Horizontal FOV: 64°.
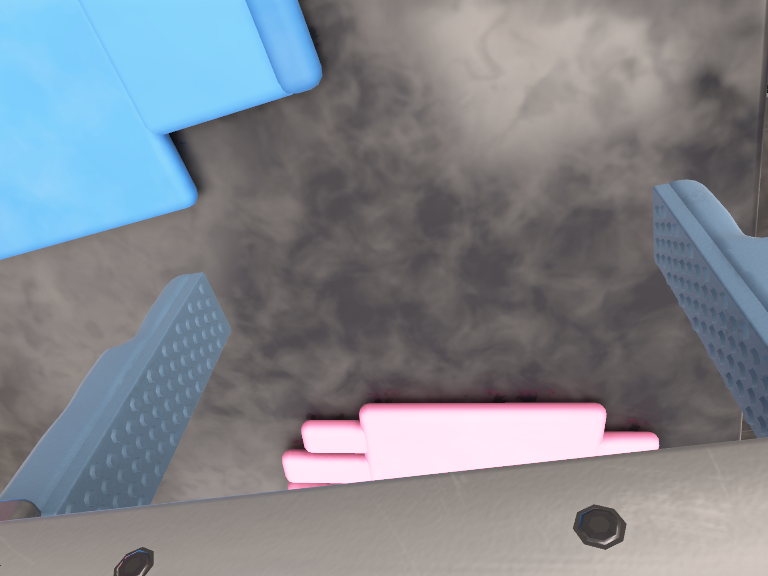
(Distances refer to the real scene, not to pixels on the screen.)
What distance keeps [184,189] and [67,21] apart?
0.445 feet

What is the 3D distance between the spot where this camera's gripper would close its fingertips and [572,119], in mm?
340

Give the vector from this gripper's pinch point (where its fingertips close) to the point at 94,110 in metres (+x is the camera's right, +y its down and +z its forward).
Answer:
(-0.221, -0.124, 0.294)

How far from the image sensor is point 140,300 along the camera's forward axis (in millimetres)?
569

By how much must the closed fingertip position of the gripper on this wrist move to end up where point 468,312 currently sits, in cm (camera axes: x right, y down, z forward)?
(6.7, 2.8, 39.4)

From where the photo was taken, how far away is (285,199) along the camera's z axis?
500 millimetres

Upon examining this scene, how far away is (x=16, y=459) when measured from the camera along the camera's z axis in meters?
0.71

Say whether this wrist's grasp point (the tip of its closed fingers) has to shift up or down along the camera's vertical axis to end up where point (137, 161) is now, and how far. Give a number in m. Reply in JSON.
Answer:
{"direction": "up", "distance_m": 0.091}

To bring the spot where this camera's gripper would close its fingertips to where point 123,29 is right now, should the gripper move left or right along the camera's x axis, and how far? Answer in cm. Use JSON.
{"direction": "left", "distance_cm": 18.6}

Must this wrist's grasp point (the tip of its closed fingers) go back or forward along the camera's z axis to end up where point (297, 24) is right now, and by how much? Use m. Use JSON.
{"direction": "forward", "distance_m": 0.251}

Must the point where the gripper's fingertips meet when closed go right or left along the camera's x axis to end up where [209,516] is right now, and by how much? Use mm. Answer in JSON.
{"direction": "left", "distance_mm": 30}

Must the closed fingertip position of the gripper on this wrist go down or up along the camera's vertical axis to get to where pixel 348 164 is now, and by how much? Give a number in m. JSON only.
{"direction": "up", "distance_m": 0.091}

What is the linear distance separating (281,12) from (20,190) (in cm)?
26.3

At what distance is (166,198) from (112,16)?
0.13 meters

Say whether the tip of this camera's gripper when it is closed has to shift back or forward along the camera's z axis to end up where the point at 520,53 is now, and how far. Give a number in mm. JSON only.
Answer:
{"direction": "forward", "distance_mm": 270}

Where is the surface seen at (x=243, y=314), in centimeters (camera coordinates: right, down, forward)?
(-13.1, 2.5, 56.9)

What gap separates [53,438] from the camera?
0.373ft

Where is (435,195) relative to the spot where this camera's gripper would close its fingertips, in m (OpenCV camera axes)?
(0.032, -0.068, 0.334)

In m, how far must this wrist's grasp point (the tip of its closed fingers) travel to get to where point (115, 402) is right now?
0.08

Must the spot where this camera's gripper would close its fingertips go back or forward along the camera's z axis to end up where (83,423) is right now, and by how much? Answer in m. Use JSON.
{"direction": "back", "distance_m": 0.039}
